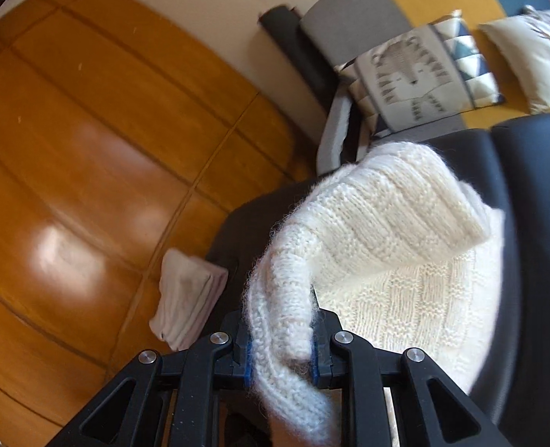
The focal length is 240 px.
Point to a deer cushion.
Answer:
(546,56)

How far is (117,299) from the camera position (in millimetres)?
667

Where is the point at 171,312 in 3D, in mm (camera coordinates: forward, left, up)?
(559, 274, -235)

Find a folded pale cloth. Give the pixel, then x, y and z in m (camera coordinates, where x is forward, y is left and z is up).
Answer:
(189,293), at (0.573, 0.223, -0.182)

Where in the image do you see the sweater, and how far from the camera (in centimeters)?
(391, 223), 11.4 centimeters

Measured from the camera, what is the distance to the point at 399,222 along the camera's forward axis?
114 millimetres

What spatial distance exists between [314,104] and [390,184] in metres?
1.285

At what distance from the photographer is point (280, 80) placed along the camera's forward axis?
114.0 centimetres

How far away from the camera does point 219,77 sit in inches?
44.83

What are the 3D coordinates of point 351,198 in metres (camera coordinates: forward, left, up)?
(0.115, -0.038, 0.013)

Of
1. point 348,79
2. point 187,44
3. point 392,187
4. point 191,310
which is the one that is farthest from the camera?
point 187,44

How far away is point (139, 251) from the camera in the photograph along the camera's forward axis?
75.5cm

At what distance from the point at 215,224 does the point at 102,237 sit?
47.3 cm

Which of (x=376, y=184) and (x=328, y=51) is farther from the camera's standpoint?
(x=328, y=51)

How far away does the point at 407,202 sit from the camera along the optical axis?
111mm

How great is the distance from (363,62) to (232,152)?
72.6 cm

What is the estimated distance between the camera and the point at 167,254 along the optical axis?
2.529 feet

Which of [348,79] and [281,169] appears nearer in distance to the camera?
[348,79]

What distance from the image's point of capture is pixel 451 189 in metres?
0.107

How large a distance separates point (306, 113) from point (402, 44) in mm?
810
